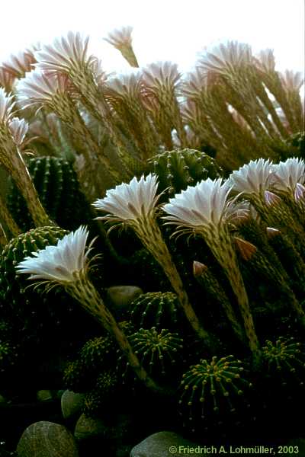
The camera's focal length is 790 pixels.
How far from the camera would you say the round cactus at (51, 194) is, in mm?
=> 1084
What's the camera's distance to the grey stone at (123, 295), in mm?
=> 974
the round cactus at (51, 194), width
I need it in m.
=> 0.109
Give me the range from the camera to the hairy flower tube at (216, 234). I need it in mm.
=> 793
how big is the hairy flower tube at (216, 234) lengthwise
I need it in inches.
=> 7.2
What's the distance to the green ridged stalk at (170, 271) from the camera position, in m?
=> 0.828
